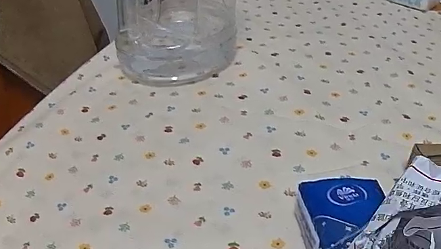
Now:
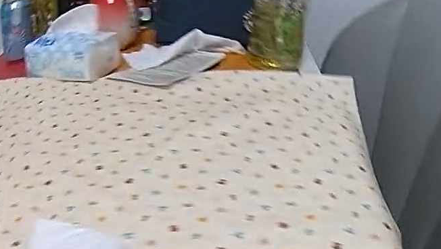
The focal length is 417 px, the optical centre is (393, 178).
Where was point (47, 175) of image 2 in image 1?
[440, 86]
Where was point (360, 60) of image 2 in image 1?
out of view
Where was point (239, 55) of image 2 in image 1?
out of view
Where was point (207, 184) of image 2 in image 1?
out of view
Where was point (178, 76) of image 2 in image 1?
out of view
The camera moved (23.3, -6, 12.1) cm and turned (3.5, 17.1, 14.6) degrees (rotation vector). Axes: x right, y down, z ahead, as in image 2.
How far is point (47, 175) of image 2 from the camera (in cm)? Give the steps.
Same point in image 1: (440, 86)
Lens distortion: too large to triangulate
Depth by eye ≈ 29.7 cm
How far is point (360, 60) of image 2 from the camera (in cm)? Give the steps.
Same point in image 1: out of view, so can't triangulate
Depth by eye ≈ 74.9 cm
